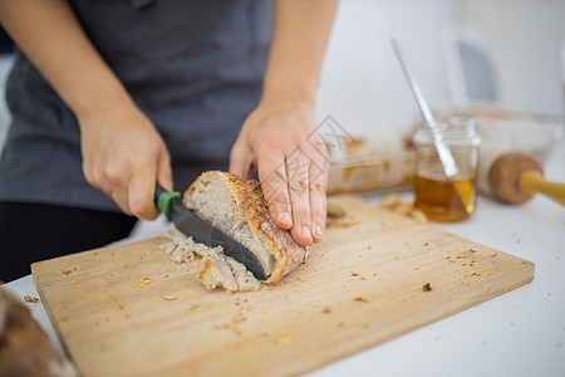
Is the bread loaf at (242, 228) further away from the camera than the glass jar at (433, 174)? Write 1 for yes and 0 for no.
0

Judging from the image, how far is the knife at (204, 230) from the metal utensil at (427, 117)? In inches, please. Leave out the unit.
11.5

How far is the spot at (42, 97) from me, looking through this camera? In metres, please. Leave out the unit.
0.723

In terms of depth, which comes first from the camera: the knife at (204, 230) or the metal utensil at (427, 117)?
knife

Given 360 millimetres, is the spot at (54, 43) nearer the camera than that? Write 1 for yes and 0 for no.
0

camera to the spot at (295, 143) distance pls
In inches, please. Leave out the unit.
23.3

